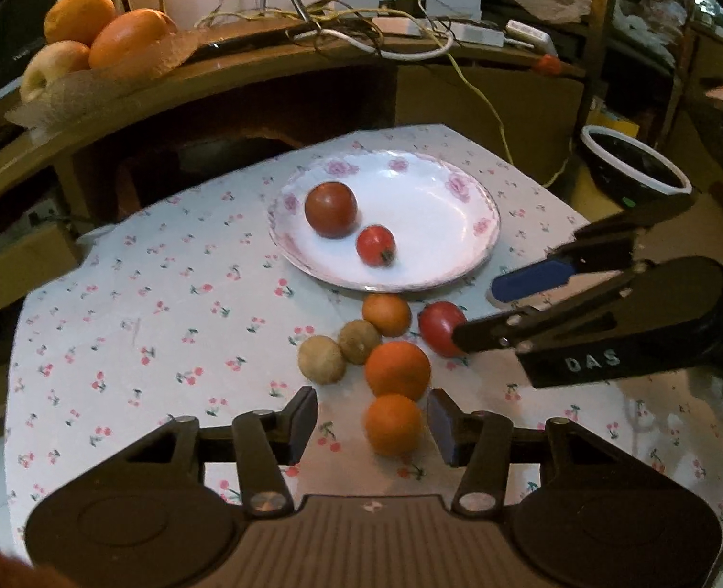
Prompt: Pixel (437, 118) — depth (m)? Leave out the unit.
Response: 0.46

Prompt: Where in the image do you see a wooden shelf, and how far from the camera (in m)?
Response: (273, 58), 0.30m

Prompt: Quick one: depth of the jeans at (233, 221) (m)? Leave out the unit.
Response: no jeans in this image

Prompt: Is pixel (401, 87) nearer the camera than pixel (559, 401) is?
Response: no

Prompt: Please tell me the depth of the dark red tomato at (331, 209) as seen from the camera. [m] Leave out the unit.
Response: 0.26

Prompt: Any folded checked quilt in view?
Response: no

Prompt: Locate a small red tomato and estimate the distance from the camera (m).
Response: (377, 245), 0.25m

Prompt: At which pixel can you see a cherry-print cloth, and how far away, in m?
Response: (154, 326), 0.23m

